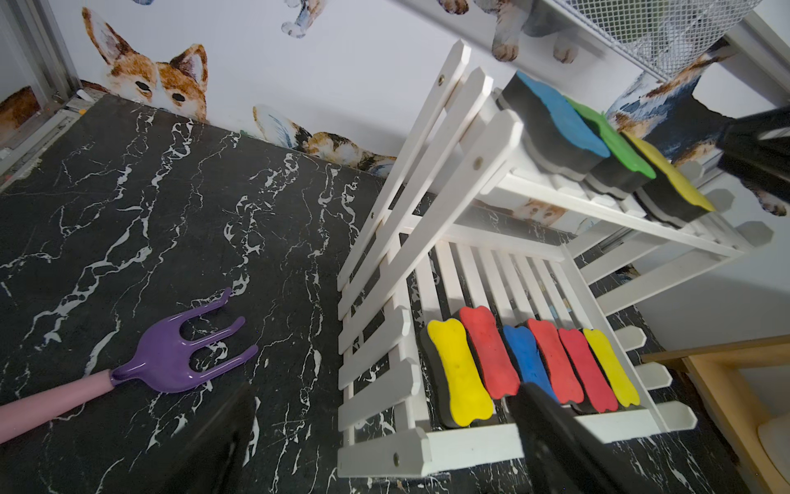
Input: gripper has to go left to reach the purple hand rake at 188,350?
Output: yes
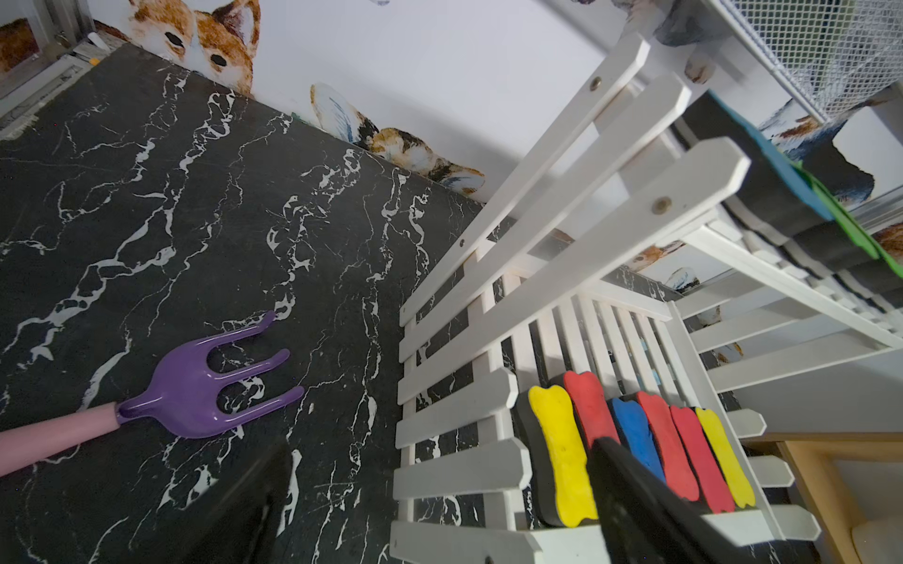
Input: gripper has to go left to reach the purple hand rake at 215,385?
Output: yes
